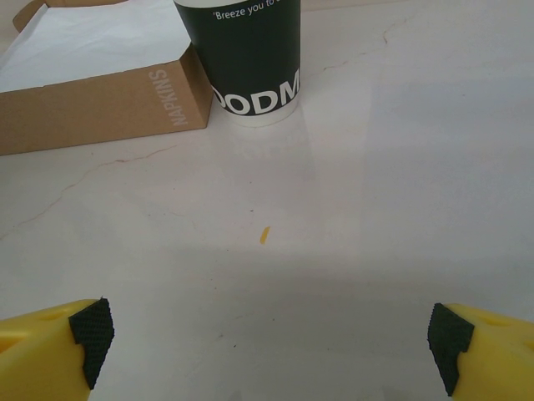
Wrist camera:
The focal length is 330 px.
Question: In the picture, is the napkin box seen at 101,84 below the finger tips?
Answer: No.

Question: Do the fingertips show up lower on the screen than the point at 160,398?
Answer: No.

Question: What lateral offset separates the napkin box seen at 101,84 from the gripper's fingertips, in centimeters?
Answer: 12.1 cm to the left, more or less.

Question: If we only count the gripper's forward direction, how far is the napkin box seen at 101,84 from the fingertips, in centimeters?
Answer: It's 17.7 cm.

